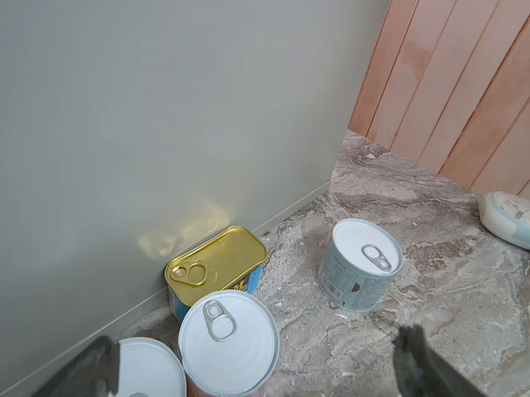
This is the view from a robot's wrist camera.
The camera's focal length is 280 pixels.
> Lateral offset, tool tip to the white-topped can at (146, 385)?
6.7 cm to the left
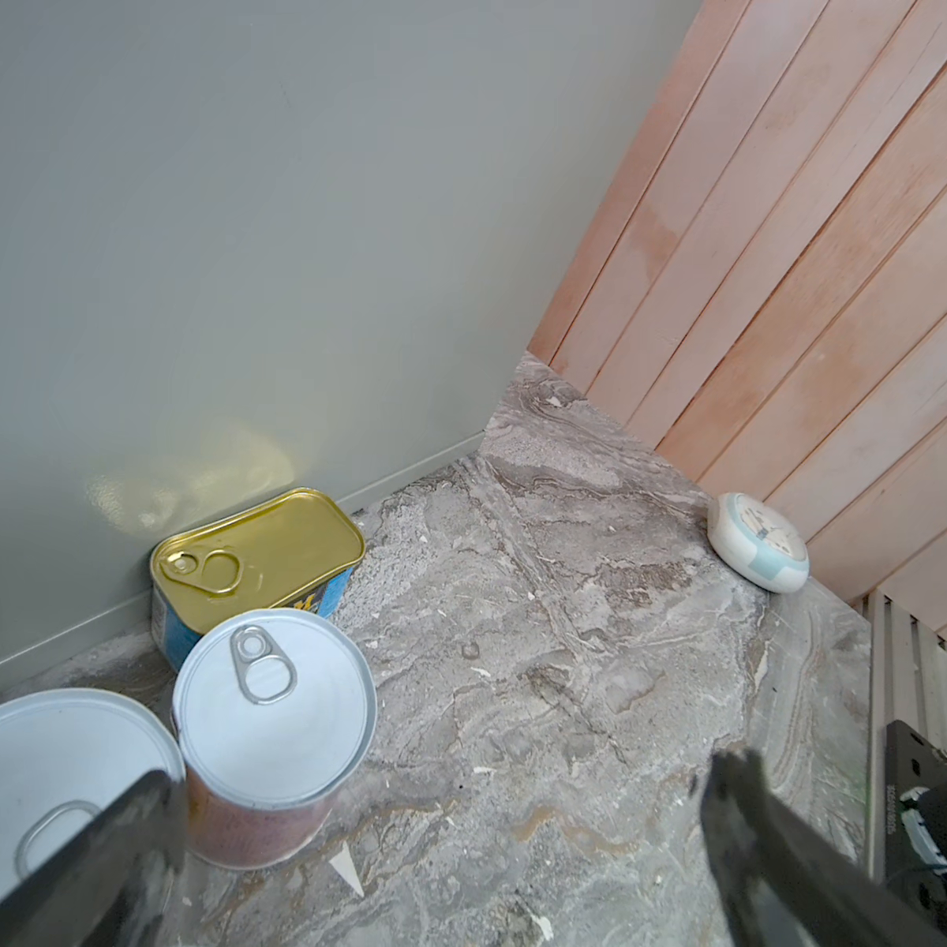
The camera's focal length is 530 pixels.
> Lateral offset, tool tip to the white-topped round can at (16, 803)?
12.0 cm to the left
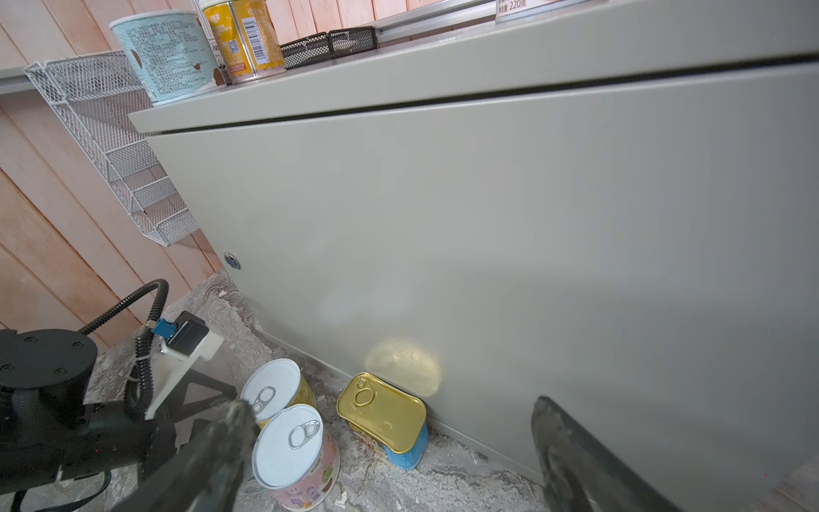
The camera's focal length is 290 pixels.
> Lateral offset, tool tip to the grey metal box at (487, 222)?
5.4 cm to the right
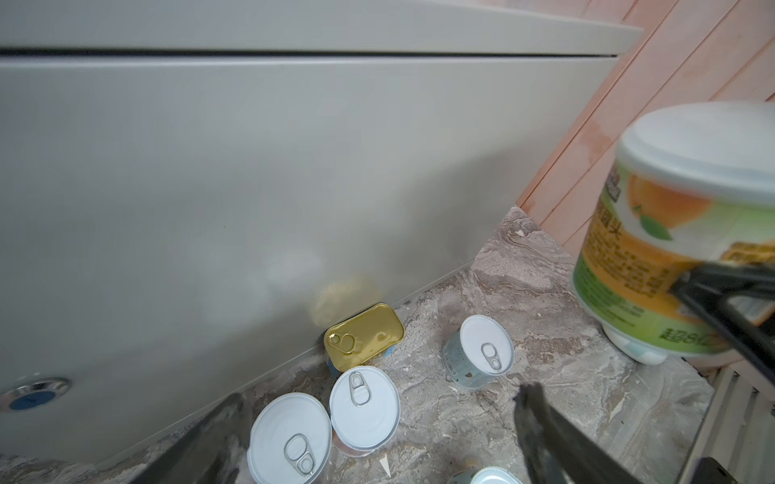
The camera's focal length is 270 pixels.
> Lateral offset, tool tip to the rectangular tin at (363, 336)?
1.6 cm to the left
